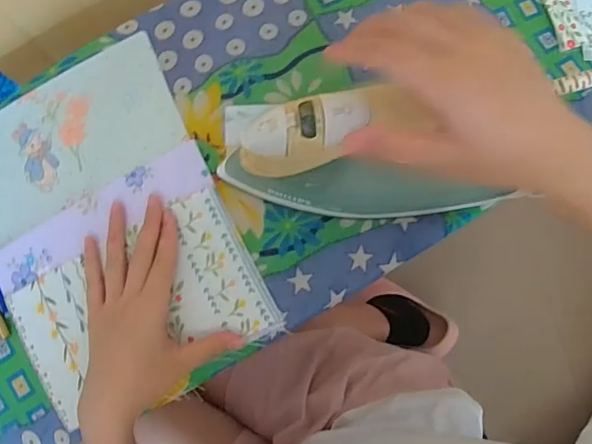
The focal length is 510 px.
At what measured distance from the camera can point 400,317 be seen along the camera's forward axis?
748 mm

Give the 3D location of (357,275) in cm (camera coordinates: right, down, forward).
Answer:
(4.7, 4.2, 39.1)

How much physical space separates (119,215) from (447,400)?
37.3cm

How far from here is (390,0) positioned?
16.04 inches

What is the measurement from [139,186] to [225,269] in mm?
96

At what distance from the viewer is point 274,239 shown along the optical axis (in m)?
0.393

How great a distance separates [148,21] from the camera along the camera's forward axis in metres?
0.410

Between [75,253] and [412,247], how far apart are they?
0.274 m

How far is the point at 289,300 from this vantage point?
1.275 ft

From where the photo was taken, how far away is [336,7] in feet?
1.332

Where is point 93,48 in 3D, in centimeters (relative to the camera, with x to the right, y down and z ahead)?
(-18.4, -14.9, 40.4)

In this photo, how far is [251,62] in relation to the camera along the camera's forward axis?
40.2 centimetres

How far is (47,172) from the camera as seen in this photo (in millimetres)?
388

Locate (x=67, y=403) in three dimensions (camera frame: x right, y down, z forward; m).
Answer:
(-0.192, 0.144, 0.365)

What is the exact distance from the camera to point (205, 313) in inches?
15.03
